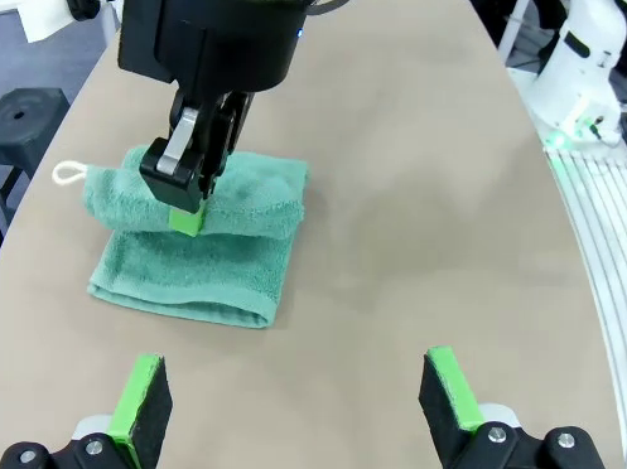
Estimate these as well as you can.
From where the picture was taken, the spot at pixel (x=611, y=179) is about 72.7 centimeters away.
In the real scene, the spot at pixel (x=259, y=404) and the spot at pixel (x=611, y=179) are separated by 75.5 centimeters, point to point.
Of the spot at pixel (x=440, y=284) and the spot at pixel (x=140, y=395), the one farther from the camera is the spot at pixel (x=440, y=284).
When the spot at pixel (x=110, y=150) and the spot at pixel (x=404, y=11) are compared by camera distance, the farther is the spot at pixel (x=404, y=11).
